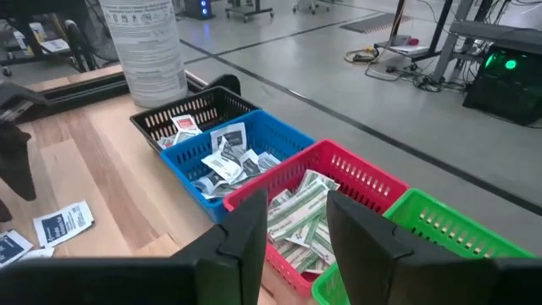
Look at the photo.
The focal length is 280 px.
To be level with the blue bin at pixel (273, 138), the gripper must still advance 27.0 cm.
The left/right displacement of the blue bin at pixel (273, 138) relative to the tool tip is 0.7 cm to the left.
The gripper is lined up with the small white packet at pixel (61, 224) once it moves 24.4 cm to the left and 12.5 cm down.
